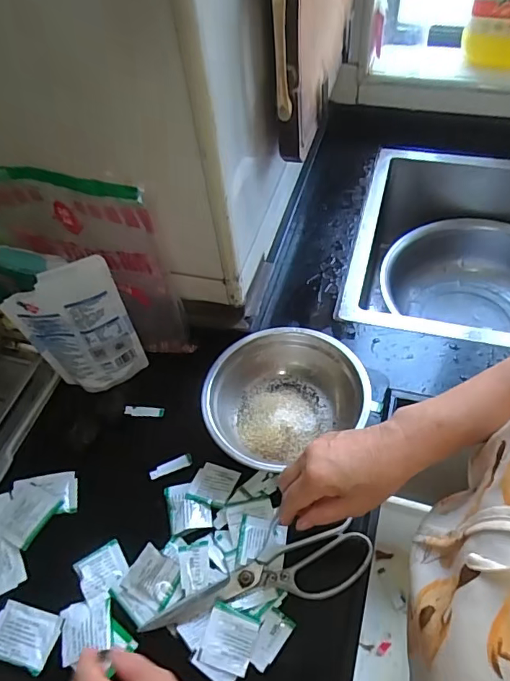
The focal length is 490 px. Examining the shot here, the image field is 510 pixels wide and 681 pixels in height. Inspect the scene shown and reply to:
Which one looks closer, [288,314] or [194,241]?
[194,241]

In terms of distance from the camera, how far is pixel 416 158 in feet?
2.933

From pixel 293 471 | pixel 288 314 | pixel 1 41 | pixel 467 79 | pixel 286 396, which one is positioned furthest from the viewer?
pixel 467 79

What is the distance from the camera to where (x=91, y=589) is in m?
0.471

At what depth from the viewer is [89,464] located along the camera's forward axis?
2.509 feet

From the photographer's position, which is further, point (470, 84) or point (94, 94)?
point (470, 84)

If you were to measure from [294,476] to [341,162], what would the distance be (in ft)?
2.105

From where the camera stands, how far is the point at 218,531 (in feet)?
1.635

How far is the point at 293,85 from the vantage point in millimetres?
536

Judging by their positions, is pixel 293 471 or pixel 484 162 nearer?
pixel 293 471

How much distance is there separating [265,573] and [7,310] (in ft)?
1.214

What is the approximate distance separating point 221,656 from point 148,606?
0.087 metres

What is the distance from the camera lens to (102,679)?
1.147ft

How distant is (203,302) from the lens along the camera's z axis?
626 millimetres

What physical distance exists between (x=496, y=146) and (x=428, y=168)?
0.531 feet

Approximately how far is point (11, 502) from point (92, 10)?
474mm

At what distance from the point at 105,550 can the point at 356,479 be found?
0.275 metres

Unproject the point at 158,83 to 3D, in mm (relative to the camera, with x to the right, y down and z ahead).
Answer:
(-89, -238, 474)

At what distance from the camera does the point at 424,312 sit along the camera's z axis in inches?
37.04

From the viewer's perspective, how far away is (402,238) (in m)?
0.926

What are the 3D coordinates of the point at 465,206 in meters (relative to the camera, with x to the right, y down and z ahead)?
(0.397, -0.251, 0.917)

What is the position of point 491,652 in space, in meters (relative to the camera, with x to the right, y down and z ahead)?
(0.116, 0.153, 0.225)

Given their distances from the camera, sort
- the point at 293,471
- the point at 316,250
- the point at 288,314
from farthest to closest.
the point at 316,250
the point at 288,314
the point at 293,471
